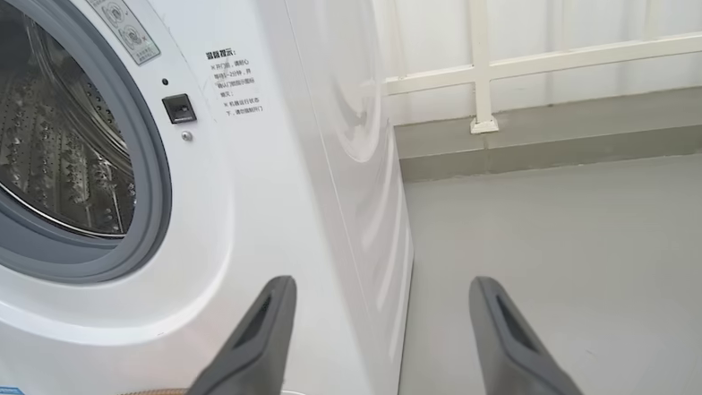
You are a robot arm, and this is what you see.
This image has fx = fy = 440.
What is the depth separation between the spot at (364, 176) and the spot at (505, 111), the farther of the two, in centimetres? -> 80.2 cm
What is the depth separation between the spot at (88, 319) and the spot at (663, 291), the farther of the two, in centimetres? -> 15.4 cm
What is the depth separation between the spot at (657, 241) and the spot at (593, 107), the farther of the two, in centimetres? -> 43.6 cm
